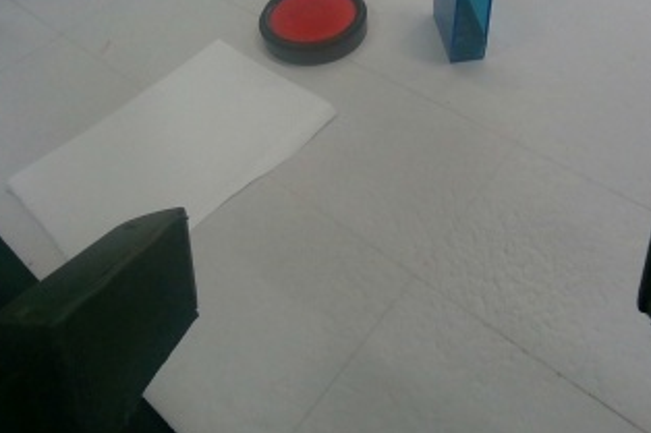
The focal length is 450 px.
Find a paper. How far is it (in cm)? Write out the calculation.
Pixel: (175, 152)
Endpoints: (52, 235), (287, 79)
Apparent size = √((287 - 52)² + (235 - 79)²) = 282 px
Physical size ≈ 15.1 cm
Depth = focal length · physical size / apparent size = 450 · 15.1 / 282 = 24.1 cm
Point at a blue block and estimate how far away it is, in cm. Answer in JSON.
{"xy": [463, 3], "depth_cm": 24.1}
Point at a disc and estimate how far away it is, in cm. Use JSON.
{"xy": [314, 19], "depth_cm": 28.4}
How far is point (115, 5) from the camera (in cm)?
32.9
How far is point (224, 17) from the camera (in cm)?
31.2
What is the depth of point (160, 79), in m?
0.284
